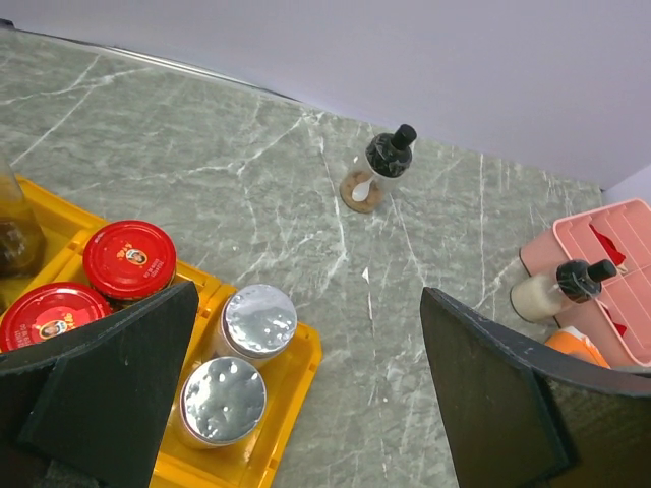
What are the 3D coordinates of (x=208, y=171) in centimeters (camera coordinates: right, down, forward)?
(-15.4, -10.0, 52.7)

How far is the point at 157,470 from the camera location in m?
0.295

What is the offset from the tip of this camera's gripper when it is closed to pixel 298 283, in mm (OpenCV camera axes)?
(-26, 28, 353)

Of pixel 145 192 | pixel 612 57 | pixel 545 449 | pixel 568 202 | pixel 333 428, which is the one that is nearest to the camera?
pixel 545 449

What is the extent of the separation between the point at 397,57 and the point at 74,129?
450mm

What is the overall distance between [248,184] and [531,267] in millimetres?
473

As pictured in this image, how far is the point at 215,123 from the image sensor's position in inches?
22.31

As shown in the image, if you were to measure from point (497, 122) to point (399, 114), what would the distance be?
0.182 m

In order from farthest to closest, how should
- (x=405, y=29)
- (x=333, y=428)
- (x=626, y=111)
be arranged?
(x=626, y=111) → (x=405, y=29) → (x=333, y=428)

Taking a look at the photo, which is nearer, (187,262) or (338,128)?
(187,262)

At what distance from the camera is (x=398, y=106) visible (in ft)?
2.199

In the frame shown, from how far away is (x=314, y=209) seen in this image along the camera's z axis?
1.843ft

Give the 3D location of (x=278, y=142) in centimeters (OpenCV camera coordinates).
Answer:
(-6.8, -15.4, 59.3)

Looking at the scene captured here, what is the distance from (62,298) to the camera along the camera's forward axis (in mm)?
275

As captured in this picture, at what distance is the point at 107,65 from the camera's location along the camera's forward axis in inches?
21.48

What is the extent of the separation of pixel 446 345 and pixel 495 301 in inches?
21.40

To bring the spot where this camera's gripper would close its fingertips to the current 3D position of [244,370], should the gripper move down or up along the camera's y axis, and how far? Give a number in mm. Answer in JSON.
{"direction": "down", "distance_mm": 71}

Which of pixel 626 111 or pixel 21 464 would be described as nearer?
pixel 21 464

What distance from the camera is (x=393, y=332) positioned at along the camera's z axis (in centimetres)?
51.9

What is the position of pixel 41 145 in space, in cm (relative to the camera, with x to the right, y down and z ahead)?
(-33.2, -11.8, 46.1)

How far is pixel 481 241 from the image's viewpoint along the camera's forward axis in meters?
0.656

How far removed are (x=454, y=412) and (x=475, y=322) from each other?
0.027 metres

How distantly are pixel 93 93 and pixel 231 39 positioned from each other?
200 millimetres

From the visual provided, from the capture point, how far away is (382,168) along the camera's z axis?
509mm

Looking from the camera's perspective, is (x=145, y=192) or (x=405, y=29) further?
(x=405, y=29)

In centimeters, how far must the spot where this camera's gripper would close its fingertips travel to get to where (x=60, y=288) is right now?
22.1

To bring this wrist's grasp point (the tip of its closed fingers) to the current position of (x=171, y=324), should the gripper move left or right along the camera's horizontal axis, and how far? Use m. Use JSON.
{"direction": "left", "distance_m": 0.042}
